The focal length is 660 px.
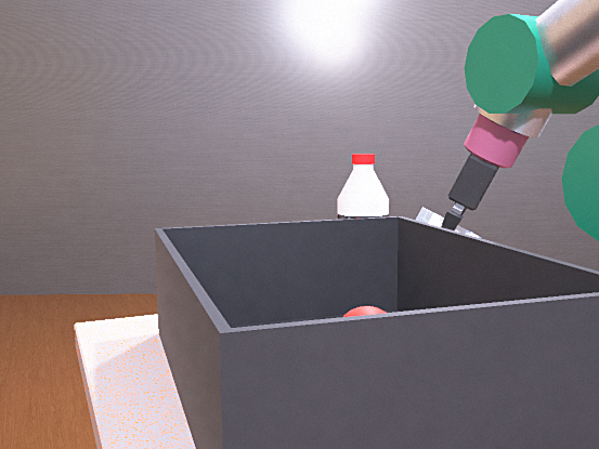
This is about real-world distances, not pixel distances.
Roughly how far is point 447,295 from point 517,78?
24.6cm

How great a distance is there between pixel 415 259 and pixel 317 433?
0.419 metres

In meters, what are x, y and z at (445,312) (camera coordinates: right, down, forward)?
(0.087, 0.052, 0.394)

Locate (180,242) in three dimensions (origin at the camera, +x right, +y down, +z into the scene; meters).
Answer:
(-0.132, 0.021, 0.736)

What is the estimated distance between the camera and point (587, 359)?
1.413 feet

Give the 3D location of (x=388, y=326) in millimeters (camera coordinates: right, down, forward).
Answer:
(52, 59, 384)

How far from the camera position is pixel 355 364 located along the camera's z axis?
1.250 feet

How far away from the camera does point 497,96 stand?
73.6 cm

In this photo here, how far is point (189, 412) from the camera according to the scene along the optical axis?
0.507 m

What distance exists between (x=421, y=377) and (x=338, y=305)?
40.9cm

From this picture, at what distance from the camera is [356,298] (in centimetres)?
80.9

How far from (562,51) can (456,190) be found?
0.202 m

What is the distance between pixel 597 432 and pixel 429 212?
444mm

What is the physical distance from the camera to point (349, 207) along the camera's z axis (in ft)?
2.785

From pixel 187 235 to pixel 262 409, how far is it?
0.395 m

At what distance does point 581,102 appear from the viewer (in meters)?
0.753

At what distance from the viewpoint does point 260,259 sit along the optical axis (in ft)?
2.513

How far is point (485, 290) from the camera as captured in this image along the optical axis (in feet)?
2.079
